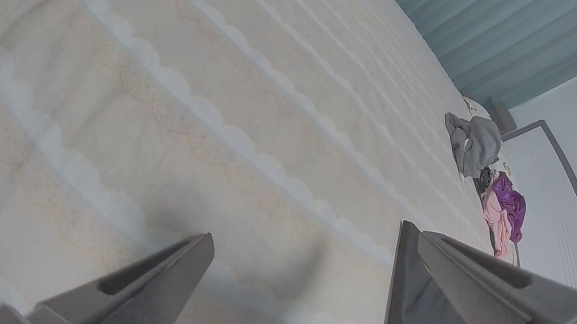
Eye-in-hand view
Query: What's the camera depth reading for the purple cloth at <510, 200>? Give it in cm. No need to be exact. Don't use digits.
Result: fifty-five centimetres
